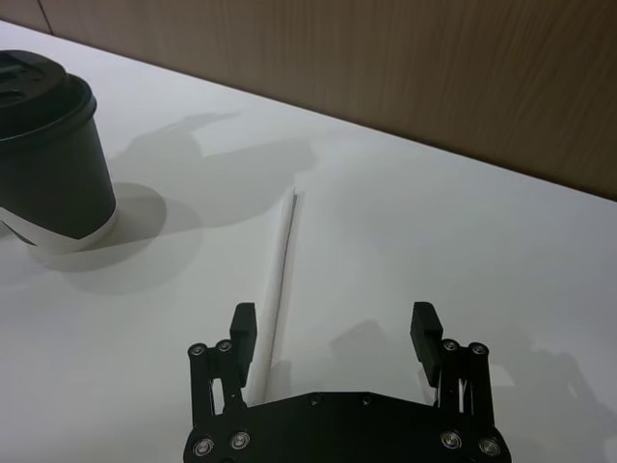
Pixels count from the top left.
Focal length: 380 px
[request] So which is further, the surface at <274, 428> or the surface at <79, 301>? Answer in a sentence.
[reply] The surface at <79, 301> is deeper.
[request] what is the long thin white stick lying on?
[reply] a white tabletop
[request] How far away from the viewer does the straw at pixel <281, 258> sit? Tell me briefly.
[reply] 0.261 metres, roughly.
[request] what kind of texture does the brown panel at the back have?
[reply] it has a fine wood grain look.
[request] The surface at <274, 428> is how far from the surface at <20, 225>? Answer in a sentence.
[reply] It's about 0.215 metres.
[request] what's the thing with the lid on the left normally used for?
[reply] holding hot drinks
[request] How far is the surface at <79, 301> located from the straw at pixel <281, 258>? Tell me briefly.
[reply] Approximately 0.128 metres.
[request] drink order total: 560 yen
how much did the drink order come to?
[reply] 560 yen
